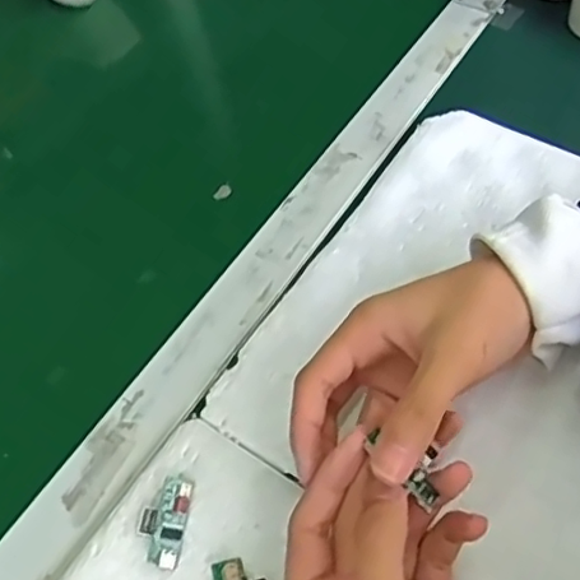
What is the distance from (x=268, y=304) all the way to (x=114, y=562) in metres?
0.16

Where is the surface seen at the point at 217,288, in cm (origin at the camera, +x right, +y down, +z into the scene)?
(-4.4, -0.2, 44.9)

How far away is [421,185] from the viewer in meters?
0.46

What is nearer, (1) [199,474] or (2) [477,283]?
(2) [477,283]

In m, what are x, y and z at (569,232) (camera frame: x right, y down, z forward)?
(0.137, -0.028, 0.336)

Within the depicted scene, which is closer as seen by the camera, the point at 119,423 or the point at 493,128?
the point at 119,423

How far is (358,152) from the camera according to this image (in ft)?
1.62

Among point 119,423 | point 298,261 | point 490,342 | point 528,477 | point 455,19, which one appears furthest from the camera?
point 455,19

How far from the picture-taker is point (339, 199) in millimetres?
474

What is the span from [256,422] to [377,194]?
6.63 inches

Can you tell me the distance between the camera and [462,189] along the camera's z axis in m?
0.45

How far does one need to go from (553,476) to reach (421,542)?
0.08m

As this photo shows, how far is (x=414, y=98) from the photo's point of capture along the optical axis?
0.51 metres

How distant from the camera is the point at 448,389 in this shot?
1.005 feet

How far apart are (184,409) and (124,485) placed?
4.8cm

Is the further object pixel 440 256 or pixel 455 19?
pixel 455 19

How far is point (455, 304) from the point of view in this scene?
326mm

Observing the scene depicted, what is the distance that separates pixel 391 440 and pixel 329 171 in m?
0.24

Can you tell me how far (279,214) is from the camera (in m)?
0.48

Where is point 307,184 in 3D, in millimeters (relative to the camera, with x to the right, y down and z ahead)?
(13, -74, 487)

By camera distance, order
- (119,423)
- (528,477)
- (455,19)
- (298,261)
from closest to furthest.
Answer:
1. (528,477)
2. (119,423)
3. (298,261)
4. (455,19)

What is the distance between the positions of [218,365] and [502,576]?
187mm

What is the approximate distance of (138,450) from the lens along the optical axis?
0.41 meters
